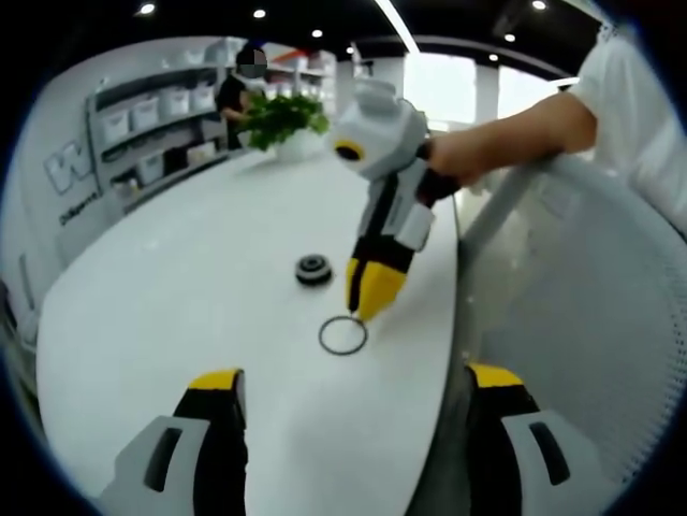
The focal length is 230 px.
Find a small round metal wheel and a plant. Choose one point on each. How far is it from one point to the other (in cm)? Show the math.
Small round metal wheel: pixel (313, 269), depth ≈ 25.5 cm
Plant: pixel (275, 118), depth ≈ 65.6 cm
Offset in the image plane ≈ 56.6 cm
Depth offset = 65.6 - 25.5 = 40.1 cm
Distance = √(offset in the image plane² + depth offset²) = √(56.6² + 40.1²) = 69.4 cm
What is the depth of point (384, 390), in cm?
16.1
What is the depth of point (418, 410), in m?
0.145
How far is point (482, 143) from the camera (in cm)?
17.2
